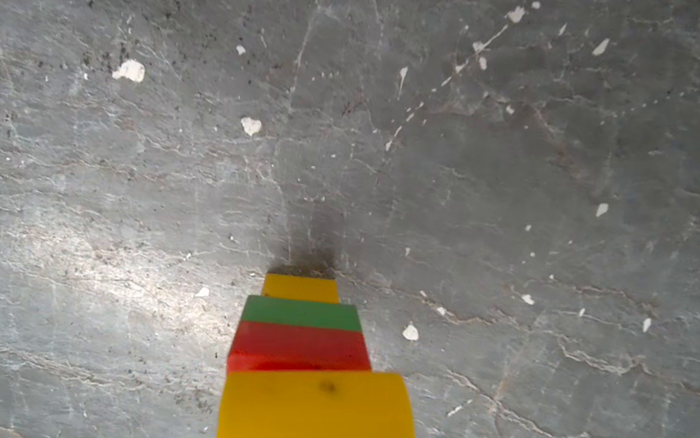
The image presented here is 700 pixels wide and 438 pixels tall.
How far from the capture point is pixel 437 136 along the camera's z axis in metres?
0.208

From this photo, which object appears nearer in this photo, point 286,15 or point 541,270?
point 286,15

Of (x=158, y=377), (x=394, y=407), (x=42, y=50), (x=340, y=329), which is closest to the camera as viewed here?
(x=394, y=407)

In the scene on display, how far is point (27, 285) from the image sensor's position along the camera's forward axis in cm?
20.4

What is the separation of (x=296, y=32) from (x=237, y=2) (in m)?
0.025

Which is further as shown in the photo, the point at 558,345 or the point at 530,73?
the point at 558,345

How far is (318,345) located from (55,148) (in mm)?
155

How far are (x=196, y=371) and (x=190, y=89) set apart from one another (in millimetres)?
118

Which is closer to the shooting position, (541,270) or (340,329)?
(340,329)

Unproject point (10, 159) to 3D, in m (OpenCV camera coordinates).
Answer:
(-0.143, -0.023, 0.195)

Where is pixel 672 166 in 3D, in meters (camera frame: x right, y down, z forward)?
(0.138, -0.019, 0.218)

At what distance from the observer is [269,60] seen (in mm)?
198

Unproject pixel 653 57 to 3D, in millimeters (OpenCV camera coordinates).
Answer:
(122, -59, 210)

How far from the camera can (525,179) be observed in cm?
21.4

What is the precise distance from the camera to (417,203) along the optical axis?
8.33 inches

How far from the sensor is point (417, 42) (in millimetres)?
201

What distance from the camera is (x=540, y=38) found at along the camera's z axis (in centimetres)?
20.5

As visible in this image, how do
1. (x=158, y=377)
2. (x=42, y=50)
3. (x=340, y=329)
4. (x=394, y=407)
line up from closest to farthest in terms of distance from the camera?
(x=394, y=407) < (x=340, y=329) < (x=42, y=50) < (x=158, y=377)

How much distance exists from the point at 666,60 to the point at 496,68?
69mm

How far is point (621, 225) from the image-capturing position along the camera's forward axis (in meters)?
0.220

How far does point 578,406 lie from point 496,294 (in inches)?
2.85

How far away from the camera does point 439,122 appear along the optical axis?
207 millimetres

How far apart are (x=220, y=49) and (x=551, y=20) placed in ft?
0.433
